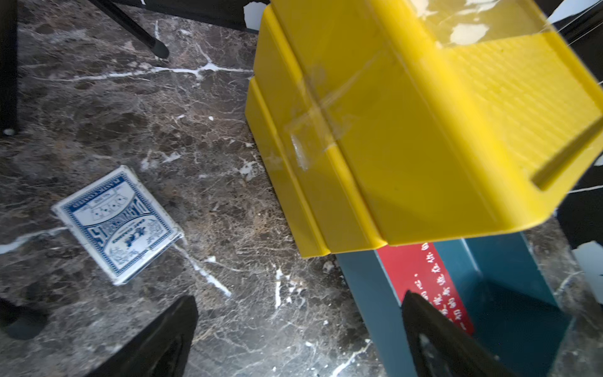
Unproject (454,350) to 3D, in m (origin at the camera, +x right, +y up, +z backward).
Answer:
(0.047, -0.046, -0.067)

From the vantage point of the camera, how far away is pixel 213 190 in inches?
10.20

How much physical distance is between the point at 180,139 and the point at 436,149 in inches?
10.86

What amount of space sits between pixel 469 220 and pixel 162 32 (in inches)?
16.35

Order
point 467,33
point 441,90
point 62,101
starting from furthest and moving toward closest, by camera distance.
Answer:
point 62,101, point 467,33, point 441,90

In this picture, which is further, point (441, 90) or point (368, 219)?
point (368, 219)

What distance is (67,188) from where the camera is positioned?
209 mm

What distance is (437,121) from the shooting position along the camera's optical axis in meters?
0.088

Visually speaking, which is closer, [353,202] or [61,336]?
[353,202]

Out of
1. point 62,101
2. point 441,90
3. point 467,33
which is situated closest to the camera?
point 441,90

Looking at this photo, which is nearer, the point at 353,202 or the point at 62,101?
the point at 353,202

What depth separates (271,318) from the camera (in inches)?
9.39

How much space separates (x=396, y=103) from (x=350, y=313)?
252mm

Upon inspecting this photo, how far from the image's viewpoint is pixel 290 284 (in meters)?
0.257

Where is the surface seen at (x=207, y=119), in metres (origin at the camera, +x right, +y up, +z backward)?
(-0.129, 0.089, -0.285)

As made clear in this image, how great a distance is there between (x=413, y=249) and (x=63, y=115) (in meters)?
0.407

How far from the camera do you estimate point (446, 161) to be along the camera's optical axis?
0.090m

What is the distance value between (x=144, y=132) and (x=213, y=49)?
16.8 centimetres

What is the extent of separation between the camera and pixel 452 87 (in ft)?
0.281

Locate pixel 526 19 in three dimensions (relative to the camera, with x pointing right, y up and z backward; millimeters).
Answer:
(165, 115, -156)

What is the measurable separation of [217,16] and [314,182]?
354 millimetres

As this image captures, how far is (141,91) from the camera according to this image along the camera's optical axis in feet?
0.871

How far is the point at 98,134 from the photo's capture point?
0.233m
